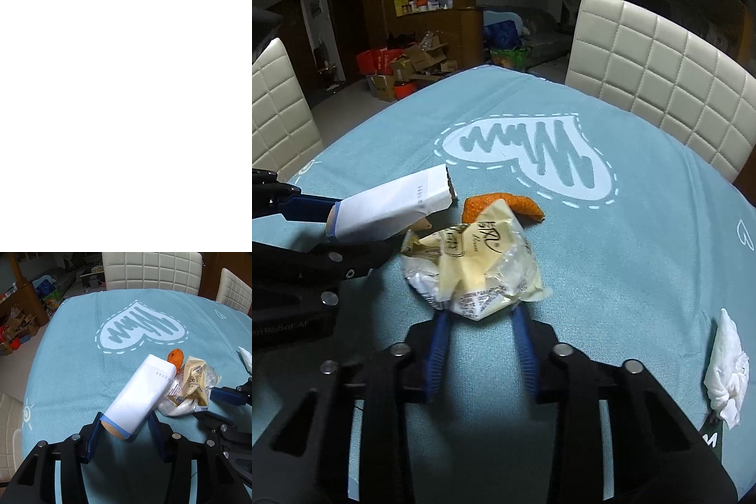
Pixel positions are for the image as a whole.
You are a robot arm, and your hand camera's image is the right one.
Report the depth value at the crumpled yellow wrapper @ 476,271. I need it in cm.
10.5 cm
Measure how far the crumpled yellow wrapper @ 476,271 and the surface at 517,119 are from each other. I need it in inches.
7.7 in
